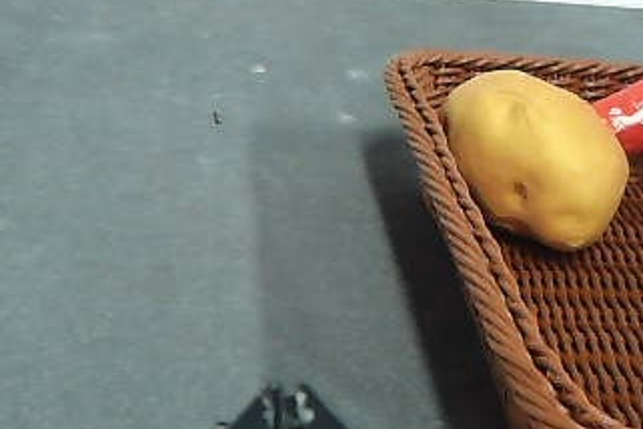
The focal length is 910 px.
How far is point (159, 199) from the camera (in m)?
0.426
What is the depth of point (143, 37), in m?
0.606
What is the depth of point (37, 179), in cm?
42.9
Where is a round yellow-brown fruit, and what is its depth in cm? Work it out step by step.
Location: (541, 161)
Endpoints: (444, 119), (619, 195)
Span in pixels = √((619 - 444)² + (195 - 119)²) = 191 px
True span ≈ 8.0 cm
Depth = focal length · true span / span in pixels = 910 · 8.0 / 191 = 38.1 cm
